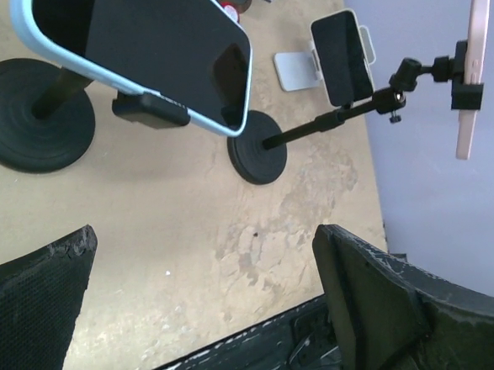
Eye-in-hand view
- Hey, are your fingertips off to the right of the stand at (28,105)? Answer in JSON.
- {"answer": true}
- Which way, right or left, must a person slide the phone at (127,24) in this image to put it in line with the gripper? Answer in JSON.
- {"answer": "right"}
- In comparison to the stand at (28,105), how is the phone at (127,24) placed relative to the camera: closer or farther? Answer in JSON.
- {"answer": "closer"}
